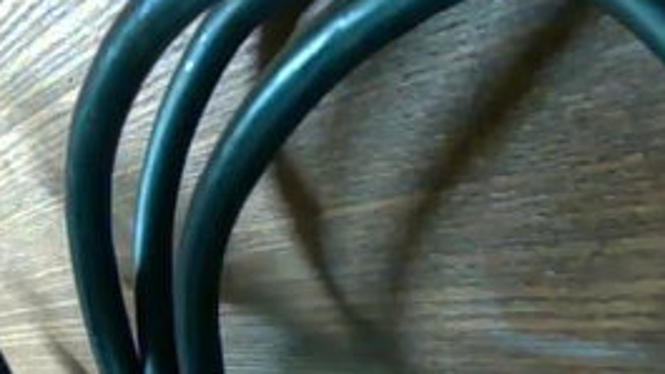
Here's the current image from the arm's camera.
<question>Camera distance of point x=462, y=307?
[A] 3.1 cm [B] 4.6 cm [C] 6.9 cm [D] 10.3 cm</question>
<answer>D</answer>
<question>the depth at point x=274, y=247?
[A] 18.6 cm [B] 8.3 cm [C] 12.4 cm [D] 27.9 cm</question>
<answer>C</answer>
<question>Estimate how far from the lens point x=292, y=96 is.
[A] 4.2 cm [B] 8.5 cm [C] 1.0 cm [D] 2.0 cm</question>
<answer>B</answer>
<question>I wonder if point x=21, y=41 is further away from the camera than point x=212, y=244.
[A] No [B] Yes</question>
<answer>B</answer>
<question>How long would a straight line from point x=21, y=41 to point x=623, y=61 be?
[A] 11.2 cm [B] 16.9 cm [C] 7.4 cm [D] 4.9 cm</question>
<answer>A</answer>
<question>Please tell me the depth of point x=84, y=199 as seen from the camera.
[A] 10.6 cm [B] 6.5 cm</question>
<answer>A</answer>
